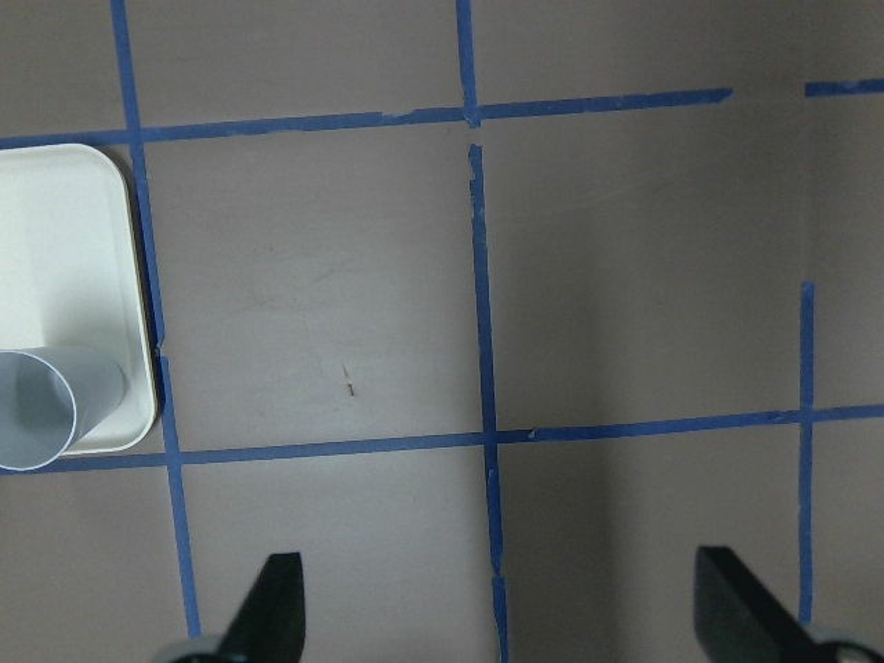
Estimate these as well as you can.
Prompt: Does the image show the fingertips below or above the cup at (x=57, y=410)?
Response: Below.

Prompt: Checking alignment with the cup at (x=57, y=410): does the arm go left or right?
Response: Left.

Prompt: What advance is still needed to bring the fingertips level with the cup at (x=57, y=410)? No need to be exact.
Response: 0.30 m.

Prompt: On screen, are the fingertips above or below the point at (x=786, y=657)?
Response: Above.

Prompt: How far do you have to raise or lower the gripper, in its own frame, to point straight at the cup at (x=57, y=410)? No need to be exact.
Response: Down by 0.03 m.

